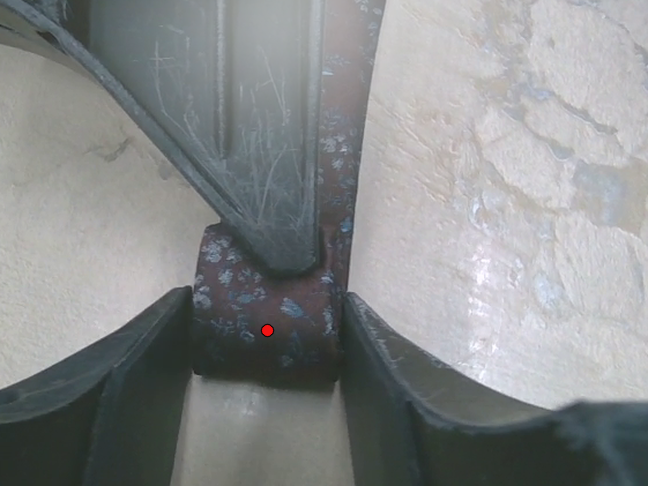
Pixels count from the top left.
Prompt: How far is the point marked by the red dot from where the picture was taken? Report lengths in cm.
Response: 12.5

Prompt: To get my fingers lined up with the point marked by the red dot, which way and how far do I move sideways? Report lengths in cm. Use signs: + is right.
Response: 0.2

